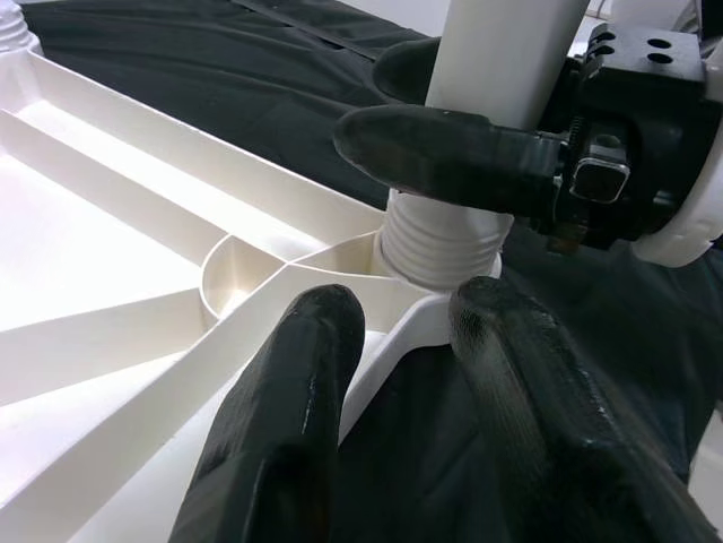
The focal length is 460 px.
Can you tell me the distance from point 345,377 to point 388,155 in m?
0.07

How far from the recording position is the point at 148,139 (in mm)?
279

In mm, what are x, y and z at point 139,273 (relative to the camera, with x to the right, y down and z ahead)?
(-106, 1, 214)

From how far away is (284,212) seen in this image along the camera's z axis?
0.825 feet

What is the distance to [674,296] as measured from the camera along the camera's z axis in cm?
26.3

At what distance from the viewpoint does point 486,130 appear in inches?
4.62

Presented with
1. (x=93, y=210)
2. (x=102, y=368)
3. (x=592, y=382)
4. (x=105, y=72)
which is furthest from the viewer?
(x=105, y=72)

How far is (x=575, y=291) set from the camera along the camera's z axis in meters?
0.25

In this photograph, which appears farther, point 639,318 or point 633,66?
point 639,318

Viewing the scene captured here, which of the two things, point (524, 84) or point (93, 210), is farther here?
point (93, 210)

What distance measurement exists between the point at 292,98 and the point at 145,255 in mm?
183

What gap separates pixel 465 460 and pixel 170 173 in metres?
0.23

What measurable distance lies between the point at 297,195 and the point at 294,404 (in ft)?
0.63

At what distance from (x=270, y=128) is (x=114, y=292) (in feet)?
0.54

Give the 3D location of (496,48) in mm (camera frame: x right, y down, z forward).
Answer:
(36, -61, 126)

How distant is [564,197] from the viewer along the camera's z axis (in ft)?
0.38

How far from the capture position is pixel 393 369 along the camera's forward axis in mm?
186

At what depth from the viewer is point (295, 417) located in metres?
0.06

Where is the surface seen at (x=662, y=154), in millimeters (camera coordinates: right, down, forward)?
(74, -29, 114)

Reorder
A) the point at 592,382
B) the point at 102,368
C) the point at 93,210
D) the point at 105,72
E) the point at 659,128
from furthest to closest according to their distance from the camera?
the point at 105,72 > the point at 93,210 > the point at 102,368 > the point at 659,128 > the point at 592,382

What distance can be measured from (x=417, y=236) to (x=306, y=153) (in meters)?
0.15

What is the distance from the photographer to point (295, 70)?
1.275 feet

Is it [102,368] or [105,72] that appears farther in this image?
[105,72]
